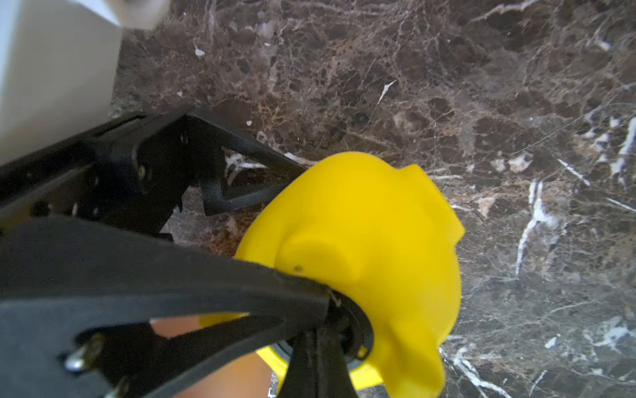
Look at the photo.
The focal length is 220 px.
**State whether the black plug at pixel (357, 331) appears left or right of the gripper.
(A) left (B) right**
(B) right

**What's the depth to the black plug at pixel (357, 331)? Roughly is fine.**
3 in

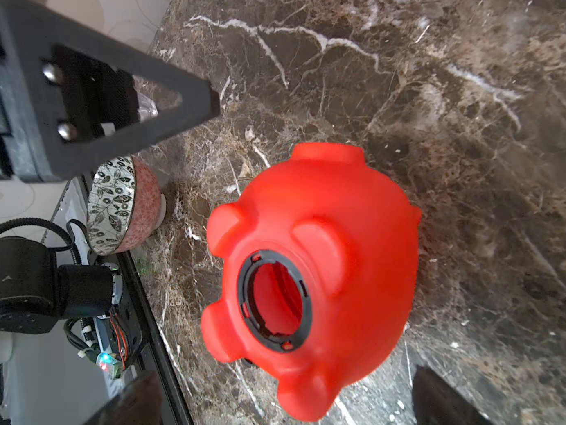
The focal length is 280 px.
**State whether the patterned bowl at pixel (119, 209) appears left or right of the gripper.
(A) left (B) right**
(A) left

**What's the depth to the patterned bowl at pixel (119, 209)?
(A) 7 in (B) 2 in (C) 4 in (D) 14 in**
(D) 14 in

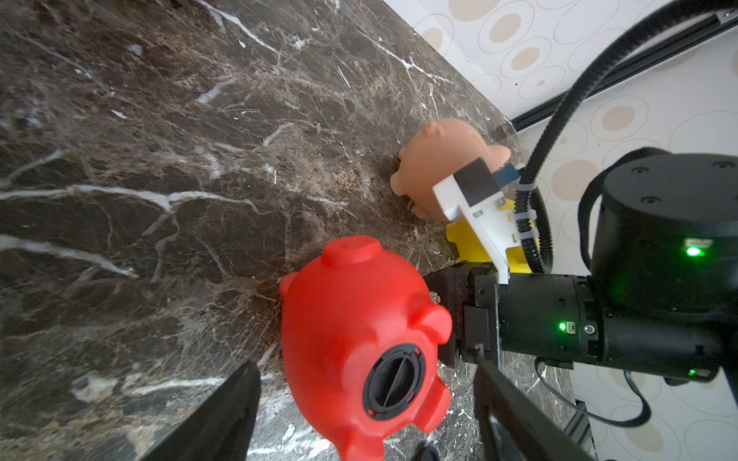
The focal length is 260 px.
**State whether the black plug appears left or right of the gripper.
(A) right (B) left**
(A) right

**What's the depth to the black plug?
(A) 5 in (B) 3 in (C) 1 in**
(A) 5 in

